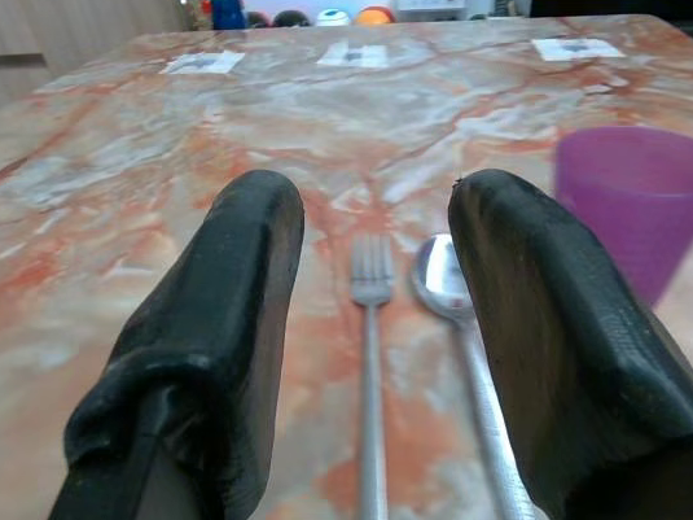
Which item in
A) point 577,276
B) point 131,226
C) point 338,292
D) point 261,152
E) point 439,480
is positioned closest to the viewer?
point 577,276

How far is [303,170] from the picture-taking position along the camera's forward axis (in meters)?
0.43

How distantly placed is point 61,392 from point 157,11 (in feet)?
3.83

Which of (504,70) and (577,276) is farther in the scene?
(504,70)

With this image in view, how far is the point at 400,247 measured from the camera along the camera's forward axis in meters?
0.33

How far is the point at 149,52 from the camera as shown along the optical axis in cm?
83.3

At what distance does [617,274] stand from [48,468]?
0.24 metres

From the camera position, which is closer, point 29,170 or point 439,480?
point 439,480

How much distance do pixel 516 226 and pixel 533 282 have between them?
10mm

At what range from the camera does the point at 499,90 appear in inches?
22.03

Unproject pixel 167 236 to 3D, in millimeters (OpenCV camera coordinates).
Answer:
(-123, -16, 361)

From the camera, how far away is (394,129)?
1.606 ft

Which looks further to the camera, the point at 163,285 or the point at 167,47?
the point at 167,47

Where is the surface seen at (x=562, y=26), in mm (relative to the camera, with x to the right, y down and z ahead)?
(335, -361, 786)

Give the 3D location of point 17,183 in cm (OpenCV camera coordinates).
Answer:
(-28.2, -6.6, 45.4)

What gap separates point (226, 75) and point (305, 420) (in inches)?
22.74

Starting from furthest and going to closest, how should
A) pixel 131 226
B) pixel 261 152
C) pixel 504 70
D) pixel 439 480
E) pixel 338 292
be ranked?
pixel 504 70 → pixel 261 152 → pixel 131 226 → pixel 338 292 → pixel 439 480

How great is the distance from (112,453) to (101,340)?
0.785 feet

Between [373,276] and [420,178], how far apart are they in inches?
5.11

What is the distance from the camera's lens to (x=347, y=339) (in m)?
0.27

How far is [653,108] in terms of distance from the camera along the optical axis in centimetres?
49.0

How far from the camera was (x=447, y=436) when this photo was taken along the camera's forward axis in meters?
0.21

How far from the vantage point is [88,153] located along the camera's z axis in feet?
1.63
